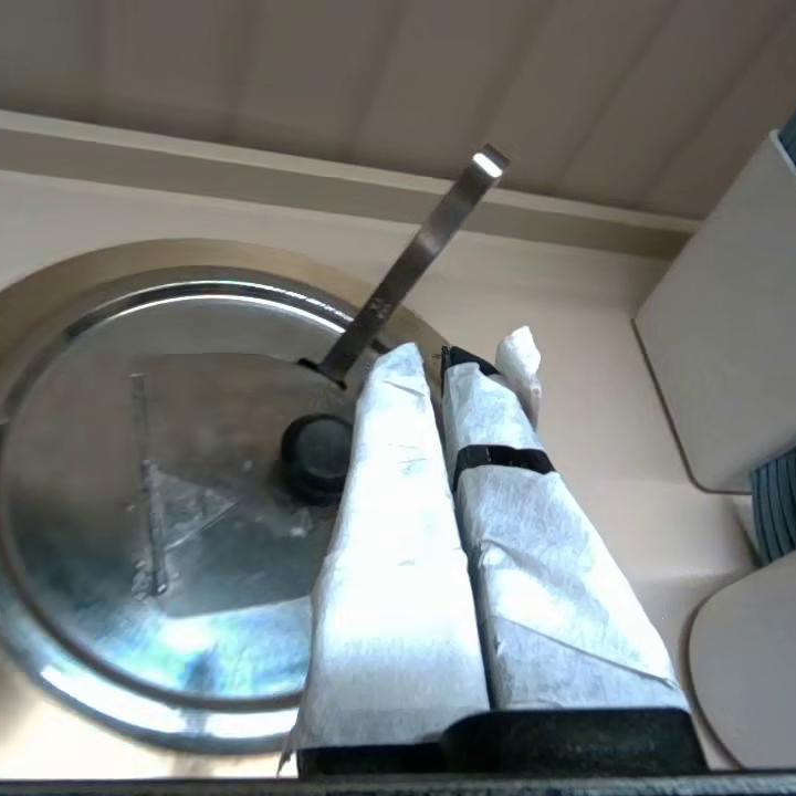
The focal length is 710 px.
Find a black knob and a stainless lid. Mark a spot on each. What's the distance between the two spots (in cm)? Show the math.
Black knob: at (317, 435), depth ~ 33.2 cm
Stainless lid: at (121, 529), depth ~ 29.4 cm
Gap in the image plane ~ 8.7 cm
Depth gap = 33.2 - 29.4 = 3.8 cm
Straight-line distance = sqrt(gap in the image plane**2 + depth gap**2) = sqrt(8.7**2 + 3.8**2) = 9.5 cm
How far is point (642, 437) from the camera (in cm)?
44.3
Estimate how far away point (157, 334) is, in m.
0.347
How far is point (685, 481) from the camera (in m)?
0.434
